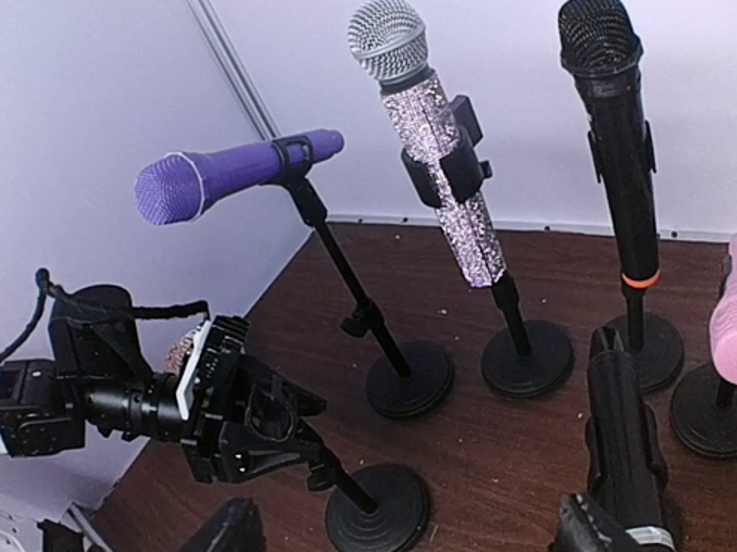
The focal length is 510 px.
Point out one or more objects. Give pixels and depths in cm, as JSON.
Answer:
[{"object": "black microphone", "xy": [618, 443], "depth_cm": 22.9}, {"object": "purple microphone", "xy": [220, 173], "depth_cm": 33.8}]

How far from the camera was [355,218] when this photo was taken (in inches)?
38.83

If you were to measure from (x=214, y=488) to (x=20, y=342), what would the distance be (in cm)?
32.9

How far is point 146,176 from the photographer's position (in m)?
0.303

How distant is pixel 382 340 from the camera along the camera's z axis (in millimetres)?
563

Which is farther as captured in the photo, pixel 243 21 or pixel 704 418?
pixel 243 21

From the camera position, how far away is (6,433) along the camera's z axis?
0.324m

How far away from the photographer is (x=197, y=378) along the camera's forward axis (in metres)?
0.331

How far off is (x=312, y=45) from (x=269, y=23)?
89 mm

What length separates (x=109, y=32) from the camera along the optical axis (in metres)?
0.658

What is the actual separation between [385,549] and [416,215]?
59.2cm

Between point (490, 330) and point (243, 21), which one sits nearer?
point (490, 330)

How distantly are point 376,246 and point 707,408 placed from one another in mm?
584

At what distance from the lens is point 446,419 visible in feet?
1.837

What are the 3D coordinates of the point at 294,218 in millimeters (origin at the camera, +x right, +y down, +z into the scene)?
(-152, -117, 1032)

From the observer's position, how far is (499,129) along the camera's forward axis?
68.0 centimetres

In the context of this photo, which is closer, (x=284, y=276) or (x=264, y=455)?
(x=264, y=455)

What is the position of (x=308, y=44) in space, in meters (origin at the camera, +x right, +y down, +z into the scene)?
(-0.099, -0.364, 0.738)
